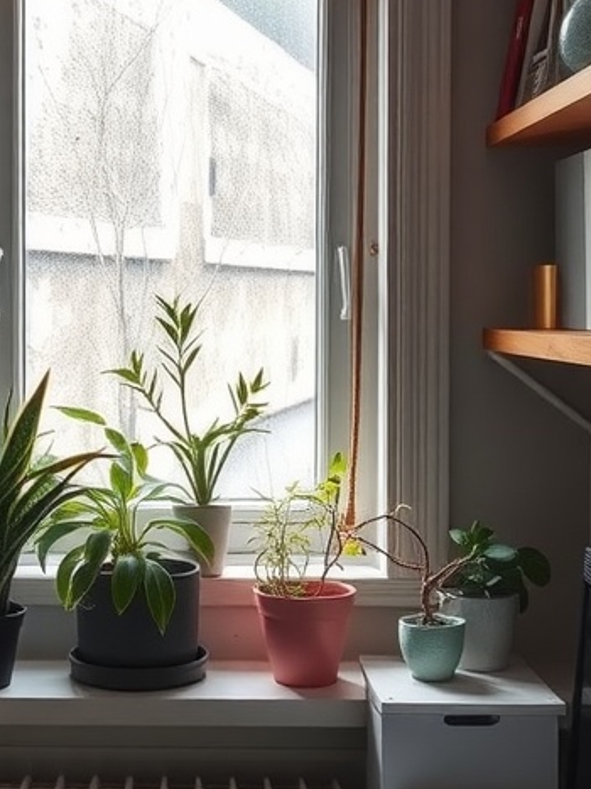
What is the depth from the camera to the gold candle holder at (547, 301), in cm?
210.4
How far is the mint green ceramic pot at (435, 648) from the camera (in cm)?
212.3
